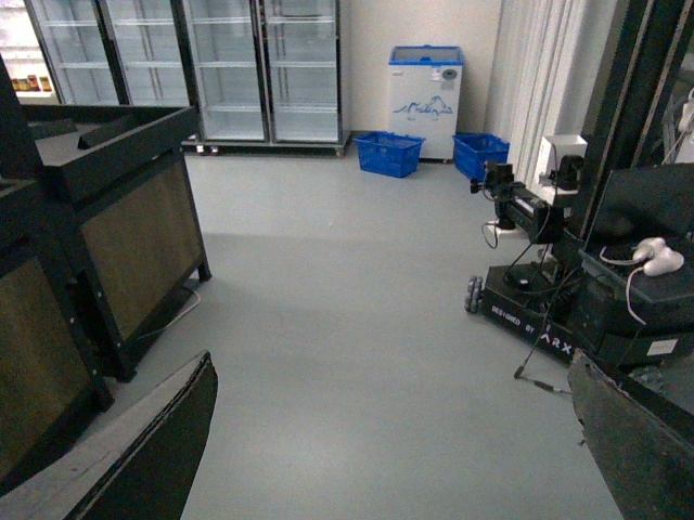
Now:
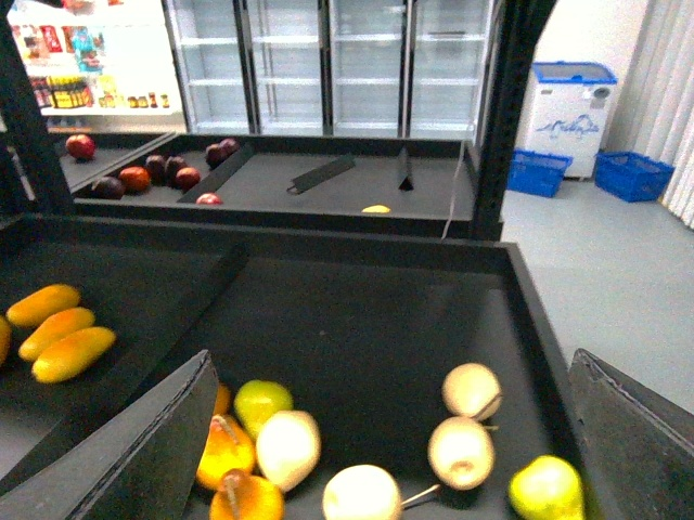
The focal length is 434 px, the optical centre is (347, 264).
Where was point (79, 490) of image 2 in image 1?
on the gripper
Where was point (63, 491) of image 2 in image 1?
on the gripper
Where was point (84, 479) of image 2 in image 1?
on the gripper
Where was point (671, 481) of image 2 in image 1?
on the gripper
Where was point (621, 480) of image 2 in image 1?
on the gripper
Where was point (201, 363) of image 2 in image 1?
on the gripper
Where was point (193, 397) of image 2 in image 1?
on the gripper
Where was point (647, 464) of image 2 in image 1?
on the gripper
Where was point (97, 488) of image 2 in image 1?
on the gripper
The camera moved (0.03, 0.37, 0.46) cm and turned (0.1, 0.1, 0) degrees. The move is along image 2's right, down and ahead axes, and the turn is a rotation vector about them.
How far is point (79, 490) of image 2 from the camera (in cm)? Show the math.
In image 1: it moves with the camera, so can't triangulate
Estimated depth ≈ 6.1 cm
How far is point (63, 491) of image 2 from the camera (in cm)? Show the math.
In image 1: it moves with the camera, so can't triangulate
Estimated depth ≈ 6.1 cm
